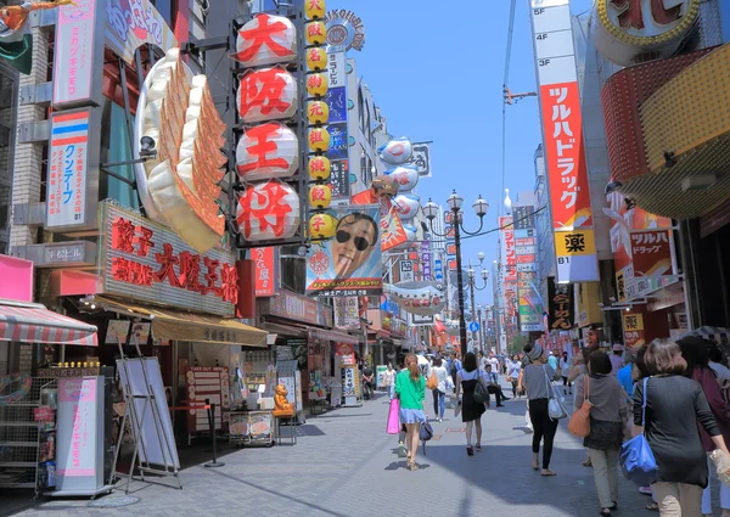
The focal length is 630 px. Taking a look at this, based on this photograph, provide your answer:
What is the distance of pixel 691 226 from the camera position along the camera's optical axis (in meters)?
13.4

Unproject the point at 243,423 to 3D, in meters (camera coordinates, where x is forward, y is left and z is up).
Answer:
(14.22, 2.73, -3.73)

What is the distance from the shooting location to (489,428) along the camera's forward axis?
1591cm

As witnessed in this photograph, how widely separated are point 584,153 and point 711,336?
9.27 meters

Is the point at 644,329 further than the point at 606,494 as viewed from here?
Yes

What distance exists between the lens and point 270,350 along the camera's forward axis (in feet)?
58.7

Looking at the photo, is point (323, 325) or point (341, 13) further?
point (341, 13)

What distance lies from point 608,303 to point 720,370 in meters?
16.8

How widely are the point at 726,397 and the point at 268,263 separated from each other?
46.2 feet

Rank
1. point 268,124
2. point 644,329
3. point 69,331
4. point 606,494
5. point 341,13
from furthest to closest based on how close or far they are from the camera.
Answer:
point 341,13 → point 644,329 → point 268,124 → point 69,331 → point 606,494

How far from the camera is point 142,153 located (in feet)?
33.6

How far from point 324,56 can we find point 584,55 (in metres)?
8.72

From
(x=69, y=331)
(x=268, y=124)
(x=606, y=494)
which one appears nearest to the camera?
(x=606, y=494)

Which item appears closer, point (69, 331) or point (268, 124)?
point (69, 331)

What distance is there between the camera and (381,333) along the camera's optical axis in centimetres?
3828

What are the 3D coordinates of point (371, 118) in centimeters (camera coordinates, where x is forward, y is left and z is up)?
(4728, -50, 1048)

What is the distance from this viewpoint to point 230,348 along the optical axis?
17844 mm

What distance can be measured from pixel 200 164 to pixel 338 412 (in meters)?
13.0

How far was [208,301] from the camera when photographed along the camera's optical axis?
1420 centimetres

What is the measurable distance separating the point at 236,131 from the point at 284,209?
267 cm

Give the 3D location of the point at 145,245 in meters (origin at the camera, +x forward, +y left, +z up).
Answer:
(11.50, 4.00, 0.24)

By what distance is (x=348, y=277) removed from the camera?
20688 millimetres

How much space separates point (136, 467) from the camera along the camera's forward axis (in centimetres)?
1095
